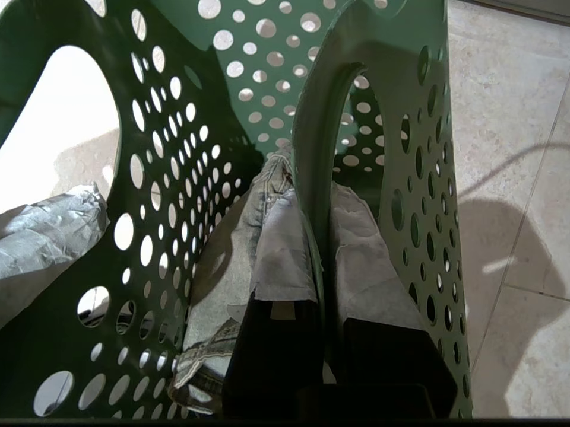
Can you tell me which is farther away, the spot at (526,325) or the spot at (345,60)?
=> My answer is the spot at (526,325).
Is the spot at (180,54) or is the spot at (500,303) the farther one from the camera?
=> The spot at (500,303), it's more distant.
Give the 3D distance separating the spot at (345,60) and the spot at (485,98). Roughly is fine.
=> Straight line: 53 cm.
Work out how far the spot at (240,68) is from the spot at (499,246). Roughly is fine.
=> Roughly 51 cm in a straight line.
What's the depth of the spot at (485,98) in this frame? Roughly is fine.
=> Its depth is about 56 cm.
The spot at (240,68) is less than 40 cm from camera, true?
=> yes
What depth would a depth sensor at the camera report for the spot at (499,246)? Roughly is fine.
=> Approximately 58 cm.
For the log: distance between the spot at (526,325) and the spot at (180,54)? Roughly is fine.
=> About 63 cm apart.
